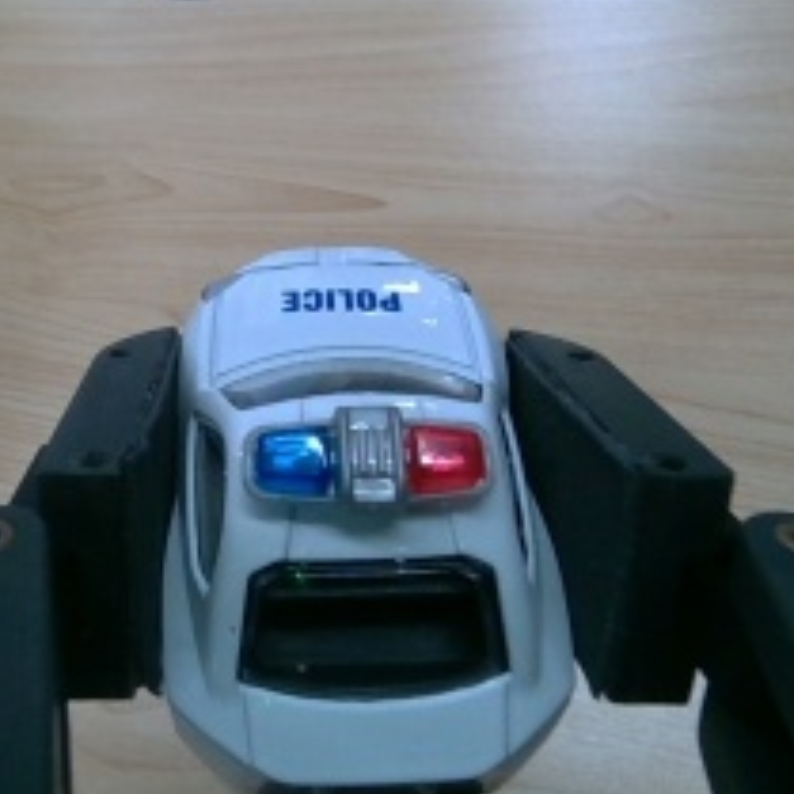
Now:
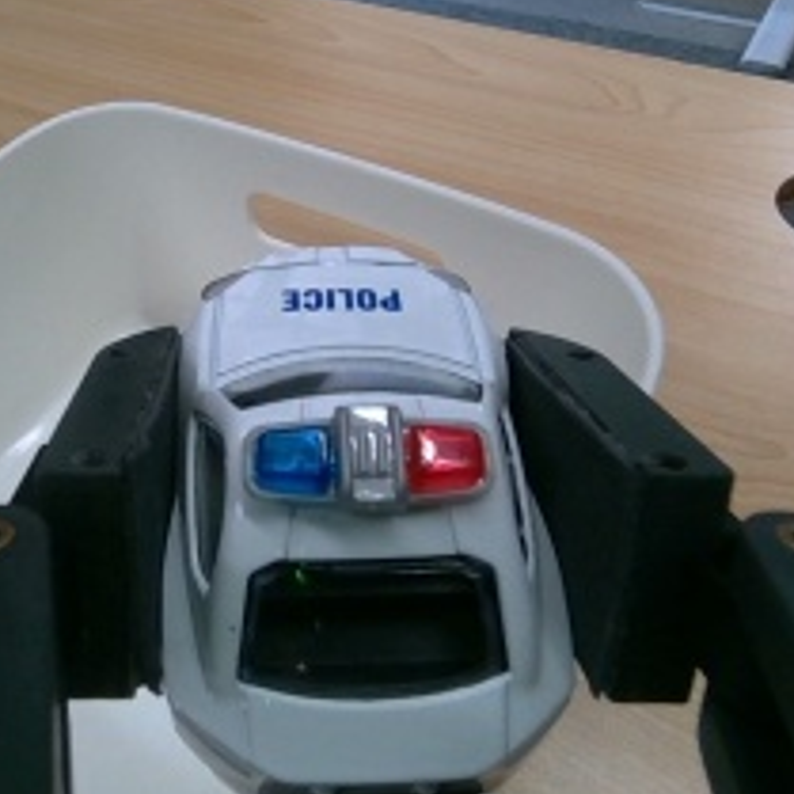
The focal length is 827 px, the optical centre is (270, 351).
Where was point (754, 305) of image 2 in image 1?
[105, 65]
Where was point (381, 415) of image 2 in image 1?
moved
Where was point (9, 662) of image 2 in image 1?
on the gripper
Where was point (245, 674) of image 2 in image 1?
on the gripper
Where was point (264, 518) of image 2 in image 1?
moved
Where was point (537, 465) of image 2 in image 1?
on the gripper
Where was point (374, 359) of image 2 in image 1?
moved
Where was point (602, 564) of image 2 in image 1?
on the gripper
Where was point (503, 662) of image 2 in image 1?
on the gripper
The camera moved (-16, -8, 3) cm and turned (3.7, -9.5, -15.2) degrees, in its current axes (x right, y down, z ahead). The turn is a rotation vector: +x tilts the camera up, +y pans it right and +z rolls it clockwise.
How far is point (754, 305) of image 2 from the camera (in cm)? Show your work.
In image 1: (105, 65)
Lens distortion: small
With the camera's turn undone = (105, 65) rotated by (-3.7, 9.5, 15.2) degrees = (315, 112)
Shift in x = 315 - 754 = -439 px
Pixels from centre = 315 - 270 = 45 px
Depth = (focal length * move right - pixels from centre * move ahead) / shift = (827 * (-16) - 45 * 3) / (-439) = (-13232 - 135) / (-439) = -13367 / (-439) = 30.4 cm
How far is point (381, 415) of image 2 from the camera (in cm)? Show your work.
In image 1: it moved, so can't triangulate
Depth ≈ 8.0 cm
